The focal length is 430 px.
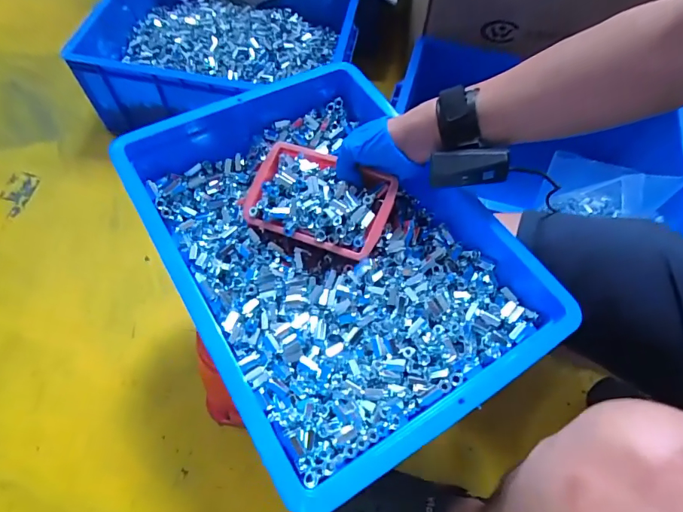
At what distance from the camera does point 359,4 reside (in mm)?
839

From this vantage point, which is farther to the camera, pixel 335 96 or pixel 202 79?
pixel 202 79

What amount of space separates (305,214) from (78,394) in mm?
458

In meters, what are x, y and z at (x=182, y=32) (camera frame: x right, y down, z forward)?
(-0.311, -0.437, 0.830)

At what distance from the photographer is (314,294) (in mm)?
455

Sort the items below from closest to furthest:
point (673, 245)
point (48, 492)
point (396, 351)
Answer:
point (396, 351)
point (673, 245)
point (48, 492)

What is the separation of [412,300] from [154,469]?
0.437 m

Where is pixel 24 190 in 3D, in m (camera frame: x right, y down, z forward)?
(-0.581, -0.121, 0.777)

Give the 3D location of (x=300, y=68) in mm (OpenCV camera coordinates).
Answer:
(-80, -363, 825)

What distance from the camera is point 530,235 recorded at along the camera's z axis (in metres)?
0.499

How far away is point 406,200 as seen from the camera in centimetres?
50.6

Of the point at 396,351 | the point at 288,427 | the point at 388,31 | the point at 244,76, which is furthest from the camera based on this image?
the point at 388,31

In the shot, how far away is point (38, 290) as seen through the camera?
68.7 centimetres

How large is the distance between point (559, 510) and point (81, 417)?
626 mm

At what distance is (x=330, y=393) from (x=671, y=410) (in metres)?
0.256

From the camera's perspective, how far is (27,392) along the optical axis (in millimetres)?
613

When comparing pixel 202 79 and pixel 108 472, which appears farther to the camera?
pixel 202 79

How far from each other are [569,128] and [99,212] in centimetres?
74.0

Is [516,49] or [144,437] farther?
[516,49]

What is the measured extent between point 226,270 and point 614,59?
0.390 meters

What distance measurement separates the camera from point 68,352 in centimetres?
64.6

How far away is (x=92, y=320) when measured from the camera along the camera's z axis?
67.6cm

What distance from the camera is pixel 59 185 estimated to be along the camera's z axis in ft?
2.577
